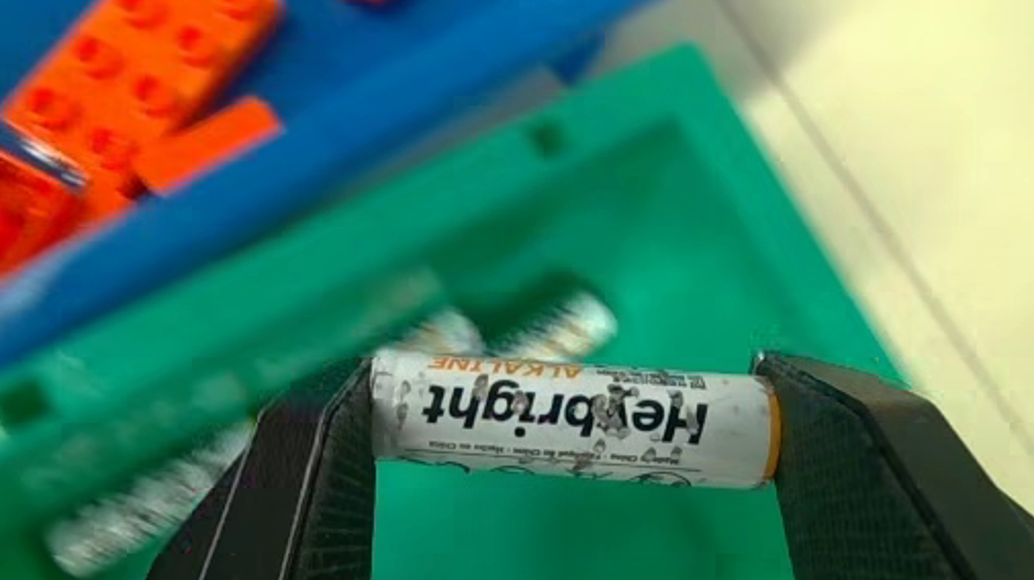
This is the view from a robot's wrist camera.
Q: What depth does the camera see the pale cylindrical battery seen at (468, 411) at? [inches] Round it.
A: I'd say 4 inches.
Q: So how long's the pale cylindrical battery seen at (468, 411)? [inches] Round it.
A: That's around 2 inches.
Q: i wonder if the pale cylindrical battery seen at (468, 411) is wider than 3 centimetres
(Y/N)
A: N
